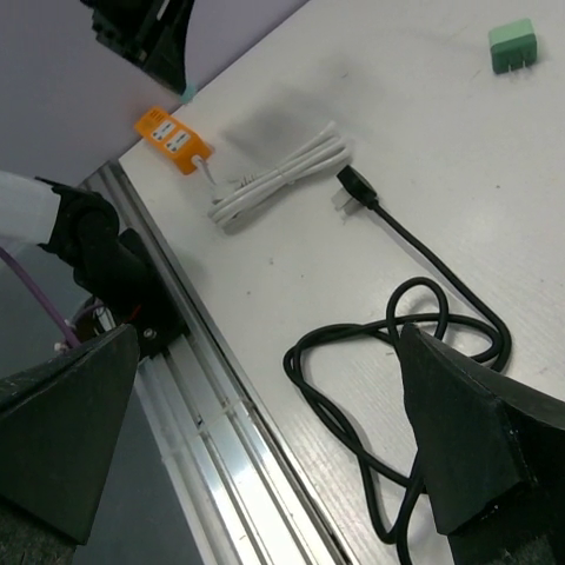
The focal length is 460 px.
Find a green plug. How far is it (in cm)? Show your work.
Pixel: (512, 40)
Endpoints: (506, 25), (519, 68)
Apparent span = sqrt((519 - 506)^2 + (68 - 25)^2) = 45 px
Physical span: about 4.7 cm
Distance from the camera = focal length * physical span / apparent span = 460 * 4.7 / 45 = 48.0 cm
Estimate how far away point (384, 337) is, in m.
0.374
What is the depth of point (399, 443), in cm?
33.1
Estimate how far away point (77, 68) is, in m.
0.640
